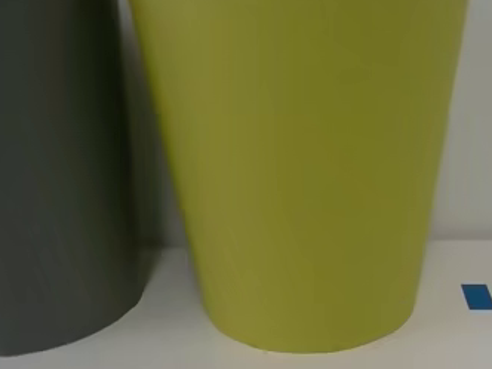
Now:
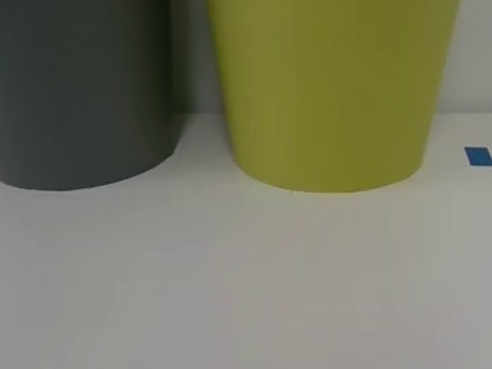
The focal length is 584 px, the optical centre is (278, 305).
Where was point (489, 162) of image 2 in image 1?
[489, 304]
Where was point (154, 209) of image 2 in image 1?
out of view
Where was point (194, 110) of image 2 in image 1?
[164, 244]
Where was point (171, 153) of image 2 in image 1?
[138, 299]
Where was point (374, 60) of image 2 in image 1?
[352, 215]
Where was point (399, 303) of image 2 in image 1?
out of view
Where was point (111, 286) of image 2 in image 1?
out of view
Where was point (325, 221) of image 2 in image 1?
out of view
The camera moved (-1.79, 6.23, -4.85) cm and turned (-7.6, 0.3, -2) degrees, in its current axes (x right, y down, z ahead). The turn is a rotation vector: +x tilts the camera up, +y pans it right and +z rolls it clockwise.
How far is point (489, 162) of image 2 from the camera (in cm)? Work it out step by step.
Same point in image 1: (489, 304)
Lens distortion: small
Without the rotation = (489, 304) rotated by (7.6, -0.3, 2) degrees = (489, 234)
Disparity in y = 234 - 162 = 72 px
Pixels from centre = 234 - 305 = -71 px
Depth = (focal length × move down - pixels from centre × move ahead) / disparity = (584 × 6.23 - (-71) × (-4.85)) / 72 = (3638.32 - 344.35) / 72 = 3293.97 / 72 = 45.7 cm
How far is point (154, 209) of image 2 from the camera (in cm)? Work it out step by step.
Same point in image 1: out of view, so can't triangulate
Depth ≈ 41.0 cm
